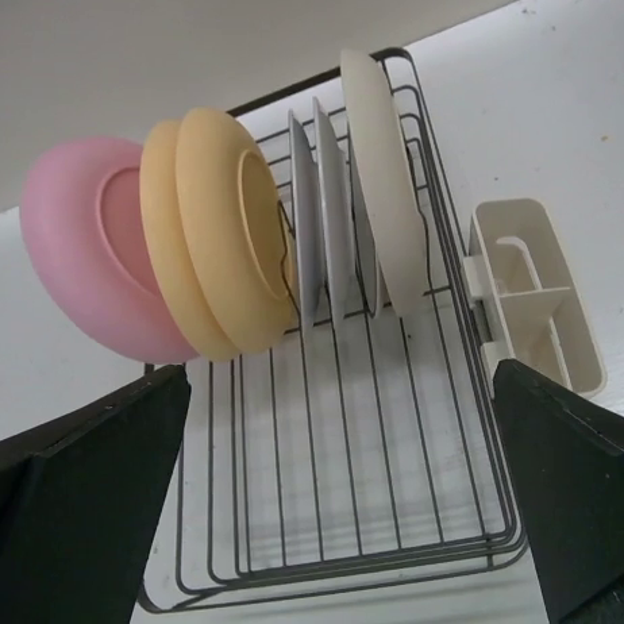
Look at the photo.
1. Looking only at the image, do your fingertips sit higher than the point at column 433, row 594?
yes
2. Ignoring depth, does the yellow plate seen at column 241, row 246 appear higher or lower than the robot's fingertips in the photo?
higher
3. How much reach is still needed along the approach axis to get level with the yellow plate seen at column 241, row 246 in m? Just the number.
0.176
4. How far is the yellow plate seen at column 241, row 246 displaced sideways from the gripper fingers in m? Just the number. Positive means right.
-0.072
